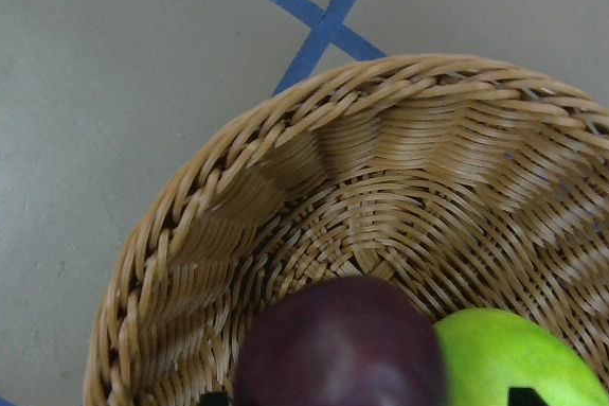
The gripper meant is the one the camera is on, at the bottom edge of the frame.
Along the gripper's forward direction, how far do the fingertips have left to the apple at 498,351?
2.9 centimetres

